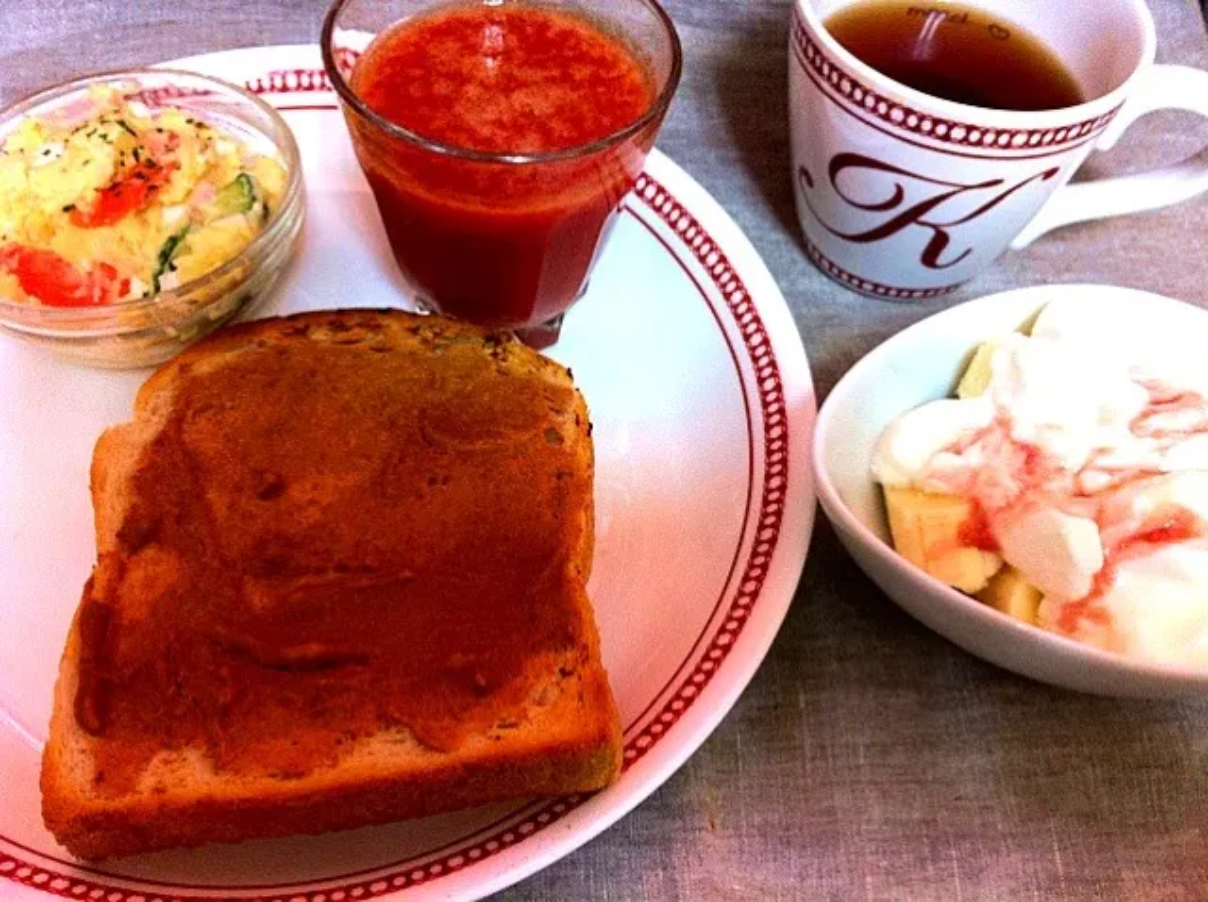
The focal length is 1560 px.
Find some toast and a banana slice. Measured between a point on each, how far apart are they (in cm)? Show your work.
Toast: at (331, 593), depth ~ 32.8 cm
Banana slice: at (939, 536), depth ~ 34.5 cm
Difference across the image ~ 13.2 cm
Depth difference = 34.5 - 32.8 = 1.7 cm
Total distance = sqrt(difference across the image**2 + depth difference**2) = sqrt(13.2**2 + 1.7**2) = 13.3 cm
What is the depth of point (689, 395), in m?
0.40
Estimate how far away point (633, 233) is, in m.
0.43
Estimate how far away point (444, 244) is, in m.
0.39
